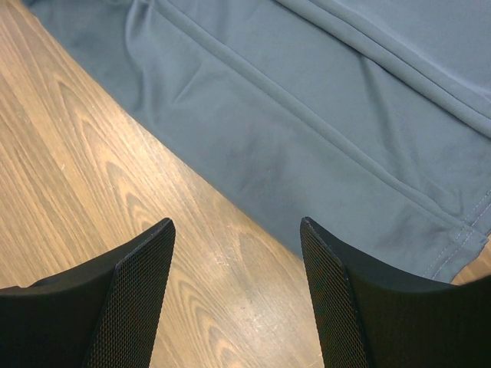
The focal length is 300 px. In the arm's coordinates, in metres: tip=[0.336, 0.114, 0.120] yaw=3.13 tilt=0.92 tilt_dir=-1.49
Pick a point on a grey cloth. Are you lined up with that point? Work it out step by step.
Grey cloth: pixel (305, 118)
Going straight down, the gripper lands at: (255, 214)
Error right in the image ≈ 0.043 m
Error up in the image ≈ 0.079 m
Image right, in the arm's axes = (cos(yaw), sin(yaw)) = (cos(3.13), sin(3.13)) = (-1.000, 0.012)
Image up, in the arm's axes = (-sin(yaw), cos(yaw)) = (-0.012, -1.000)
Move = error right * image right + error up * image up = 0.043 * (-1.000, 0.012) + 0.079 * (-0.012, -1.000) = (-0.044, -0.078) m
Target = tip + move = (0.336, 0.114) + (-0.044, -0.078) = (0.292, 0.036) m
Length of the move = sqrt((-0.044)^2 + (-0.078)^2) = 0.090 m
Lined up (within 0.02 m)? 0.090 >= 0.02, so no
